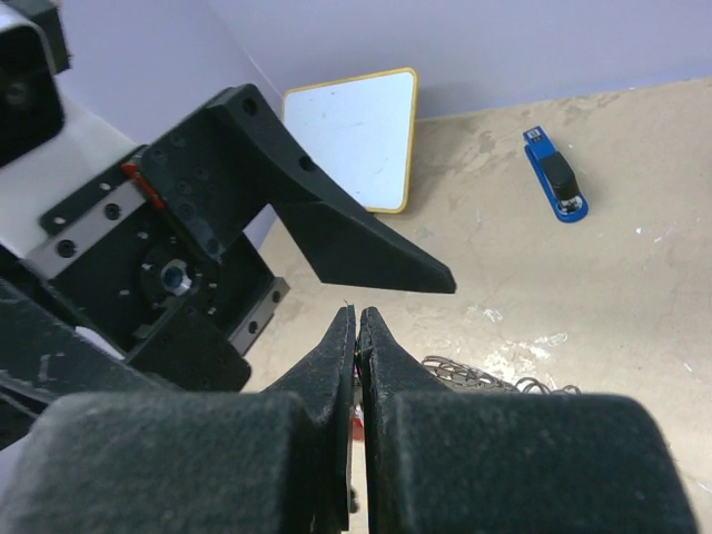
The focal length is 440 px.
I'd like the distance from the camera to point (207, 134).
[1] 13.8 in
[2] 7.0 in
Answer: [2] 7.0 in
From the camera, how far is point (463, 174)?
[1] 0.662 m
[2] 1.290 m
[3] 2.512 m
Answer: [1] 0.662 m
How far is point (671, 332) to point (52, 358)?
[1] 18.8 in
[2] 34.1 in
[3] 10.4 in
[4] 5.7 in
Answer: [1] 18.8 in
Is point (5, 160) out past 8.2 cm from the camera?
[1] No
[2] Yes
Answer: [2] Yes
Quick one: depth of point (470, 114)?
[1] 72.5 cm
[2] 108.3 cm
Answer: [1] 72.5 cm
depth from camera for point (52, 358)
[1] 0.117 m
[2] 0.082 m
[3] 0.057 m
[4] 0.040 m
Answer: [1] 0.117 m
